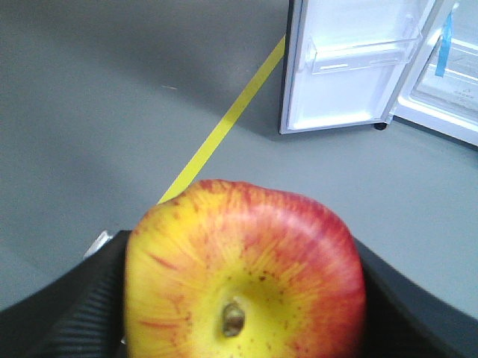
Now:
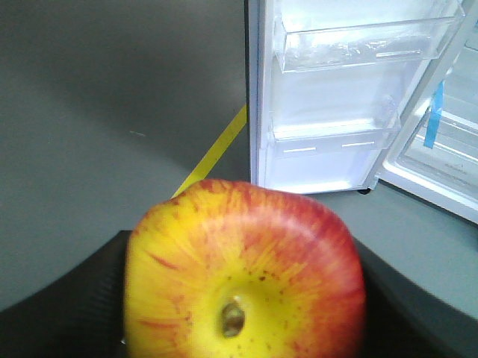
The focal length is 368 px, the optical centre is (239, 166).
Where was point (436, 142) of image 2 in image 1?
[447, 69]
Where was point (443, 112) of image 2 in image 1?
[453, 40]
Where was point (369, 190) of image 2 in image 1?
[385, 125]
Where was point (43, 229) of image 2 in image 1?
[93, 168]
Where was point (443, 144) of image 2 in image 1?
[453, 70]
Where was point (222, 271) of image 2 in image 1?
moved
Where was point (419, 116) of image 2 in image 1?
[431, 45]
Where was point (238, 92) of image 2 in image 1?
[259, 49]
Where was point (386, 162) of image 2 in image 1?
[401, 96]
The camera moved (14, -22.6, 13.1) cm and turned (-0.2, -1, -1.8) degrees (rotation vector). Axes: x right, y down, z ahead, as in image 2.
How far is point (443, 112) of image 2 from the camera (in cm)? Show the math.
Match in image 1: (453, 40)
Lens distortion: small
Corrected for the turn = (453, 40) rotated by (0.2, 1, 1.8) degrees = (466, 44)
Parallax in y = 44 - 112 = -68 px
Pixels from centre = 44 - 166 = -122 px
Depth = (focal length * move down - pixels from centre * move ahead) / parallax = (368 * (-22.6) - (-122) * 13.1) / (-68) = (-8316.8 - (-1598.2)) / (-68) = -6718.6 / (-68) = 98.8 cm
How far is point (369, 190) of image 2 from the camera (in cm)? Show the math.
Match in image 1: (385, 125)
Lens distortion: small
Corrected for the turn = (385, 125) rotated by (0.2, 1, 1.8) degrees = (394, 128)
Parallax in y = 128 - 190 = -62 px
Pixels from centre = 128 - 166 = -38 px
Depth = (focal length * move down - pixels from centre * move ahead) / parallax = (368 * (-22.6) - (-38) * 13.1) / (-62) = (-8316.8 - (-497.8)) / (-62) = -7819 / (-62) = 126.1 cm
